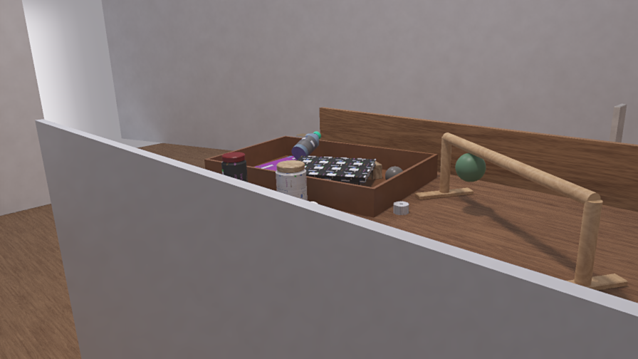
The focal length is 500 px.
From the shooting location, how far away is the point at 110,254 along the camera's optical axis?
1.116 m

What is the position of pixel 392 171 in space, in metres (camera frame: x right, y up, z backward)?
(0.214, 0.024, -1.443)

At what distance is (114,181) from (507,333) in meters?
0.818

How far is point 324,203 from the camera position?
1314mm

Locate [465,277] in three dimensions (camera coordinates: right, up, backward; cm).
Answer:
(13.4, -8.9, -45.5)

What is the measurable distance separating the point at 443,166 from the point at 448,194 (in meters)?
0.080

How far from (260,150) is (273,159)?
0.254 ft

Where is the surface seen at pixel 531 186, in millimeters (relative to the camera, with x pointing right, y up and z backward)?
(625, -20, -1464)

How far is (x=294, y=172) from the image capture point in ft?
4.027

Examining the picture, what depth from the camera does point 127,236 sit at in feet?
3.335

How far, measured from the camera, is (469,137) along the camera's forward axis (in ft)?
5.154

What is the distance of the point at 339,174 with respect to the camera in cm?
141.0

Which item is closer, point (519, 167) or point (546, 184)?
point (546, 184)

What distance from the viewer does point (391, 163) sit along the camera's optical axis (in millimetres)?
1616

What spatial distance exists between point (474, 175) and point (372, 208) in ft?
0.843

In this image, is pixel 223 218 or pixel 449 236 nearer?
pixel 223 218

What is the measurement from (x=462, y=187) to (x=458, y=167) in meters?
0.255

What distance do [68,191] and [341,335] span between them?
3.009 ft

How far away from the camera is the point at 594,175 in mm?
1335

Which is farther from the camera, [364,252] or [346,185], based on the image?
[346,185]

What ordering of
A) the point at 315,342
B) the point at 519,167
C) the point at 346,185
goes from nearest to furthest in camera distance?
1. the point at 315,342
2. the point at 519,167
3. the point at 346,185

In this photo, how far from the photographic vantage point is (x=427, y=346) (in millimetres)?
506

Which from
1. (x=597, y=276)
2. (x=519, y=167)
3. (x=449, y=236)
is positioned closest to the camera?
(x=597, y=276)
